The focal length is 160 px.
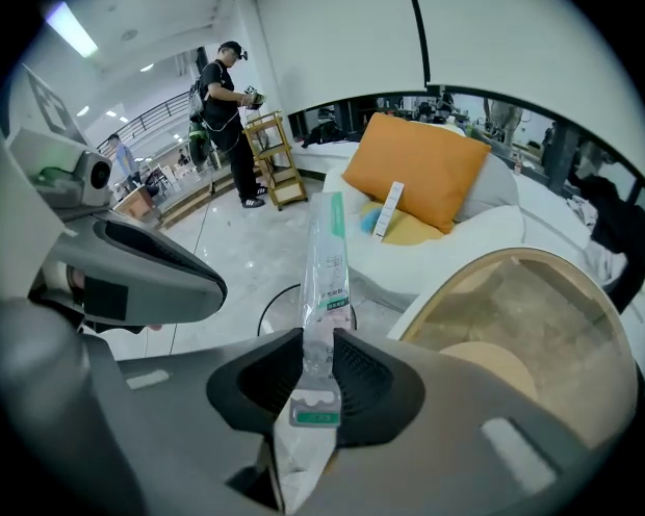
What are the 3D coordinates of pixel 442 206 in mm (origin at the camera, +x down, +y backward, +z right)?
(-176, -451, 416)

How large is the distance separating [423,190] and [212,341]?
1.05 m

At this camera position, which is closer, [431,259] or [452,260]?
[452,260]

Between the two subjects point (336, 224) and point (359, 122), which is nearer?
point (336, 224)

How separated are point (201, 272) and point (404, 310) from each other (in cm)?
57.8

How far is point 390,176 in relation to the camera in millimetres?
537

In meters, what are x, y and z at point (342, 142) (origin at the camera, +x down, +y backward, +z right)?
(-1.005, -1.165, 0.178)

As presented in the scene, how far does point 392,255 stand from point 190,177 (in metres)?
3.41

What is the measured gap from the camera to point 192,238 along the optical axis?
1.27 meters

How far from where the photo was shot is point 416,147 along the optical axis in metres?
0.45

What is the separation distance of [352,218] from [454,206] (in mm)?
389

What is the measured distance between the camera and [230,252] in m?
0.99

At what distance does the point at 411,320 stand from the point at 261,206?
60.20 inches

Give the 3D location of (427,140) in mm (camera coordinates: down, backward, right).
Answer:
(-418, -421, 378)

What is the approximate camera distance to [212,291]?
7.6 cm

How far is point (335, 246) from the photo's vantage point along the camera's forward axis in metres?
0.15

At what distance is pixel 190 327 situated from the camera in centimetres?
63.5

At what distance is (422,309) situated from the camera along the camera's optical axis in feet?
0.45

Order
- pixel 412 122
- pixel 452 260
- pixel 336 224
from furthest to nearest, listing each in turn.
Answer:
pixel 412 122 > pixel 452 260 > pixel 336 224

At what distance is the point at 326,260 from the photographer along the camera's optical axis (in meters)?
0.14

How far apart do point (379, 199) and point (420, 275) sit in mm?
398

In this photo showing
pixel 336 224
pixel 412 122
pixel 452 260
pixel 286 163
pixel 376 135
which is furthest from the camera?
pixel 286 163

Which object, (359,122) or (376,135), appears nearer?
(376,135)
